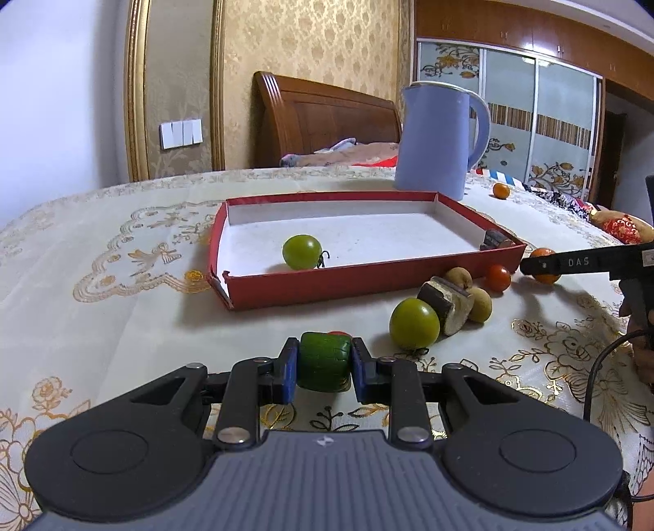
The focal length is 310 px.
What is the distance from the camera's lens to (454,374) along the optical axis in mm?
87

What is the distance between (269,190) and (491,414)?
53.0 cm

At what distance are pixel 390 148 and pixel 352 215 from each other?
1.65 m

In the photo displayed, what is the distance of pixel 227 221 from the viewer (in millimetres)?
362

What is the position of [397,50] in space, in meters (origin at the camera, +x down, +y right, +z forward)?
(-2.127, 0.700, 2.330)

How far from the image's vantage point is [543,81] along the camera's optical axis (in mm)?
2302

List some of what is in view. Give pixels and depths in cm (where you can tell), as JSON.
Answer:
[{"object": "red tomato", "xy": [337, 333]}, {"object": "green block", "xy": [325, 362], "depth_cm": 13.0}]

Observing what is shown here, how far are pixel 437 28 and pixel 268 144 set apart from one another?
317.0 cm

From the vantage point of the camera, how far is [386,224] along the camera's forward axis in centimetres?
39.9

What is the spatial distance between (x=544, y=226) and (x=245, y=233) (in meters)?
0.53

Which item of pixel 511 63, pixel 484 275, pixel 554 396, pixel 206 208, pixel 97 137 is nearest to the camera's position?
pixel 554 396

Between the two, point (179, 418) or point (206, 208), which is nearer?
point (179, 418)

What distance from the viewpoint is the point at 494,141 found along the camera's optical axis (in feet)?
9.73

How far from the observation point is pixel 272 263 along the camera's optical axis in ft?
0.96

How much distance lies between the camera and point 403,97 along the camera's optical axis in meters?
0.52

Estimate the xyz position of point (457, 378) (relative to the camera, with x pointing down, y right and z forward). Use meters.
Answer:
(0.033, 0.041, 0.085)

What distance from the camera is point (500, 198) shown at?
62.2cm

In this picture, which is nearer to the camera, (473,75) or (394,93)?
(394,93)
